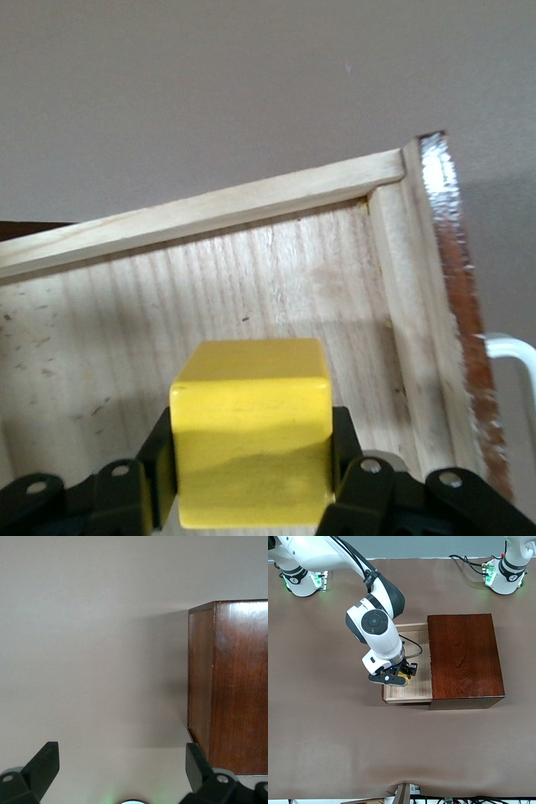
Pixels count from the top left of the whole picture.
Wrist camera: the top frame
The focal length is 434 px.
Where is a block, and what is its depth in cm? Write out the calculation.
Pixel: (251, 430)
Endpoints: (174, 436), (332, 431)
Apparent span = sqrt((332 - 174)**2 + (436 - 431)**2) = 158 px
Real span ~ 5.1 cm
Distance from the camera = focal length * real span / apparent span = 434 * 5.1 / 158 = 14.0 cm
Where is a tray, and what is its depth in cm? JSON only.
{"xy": [204, 296], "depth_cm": 20.7}
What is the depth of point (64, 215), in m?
0.341
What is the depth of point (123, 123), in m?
0.327
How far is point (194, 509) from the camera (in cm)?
13.7
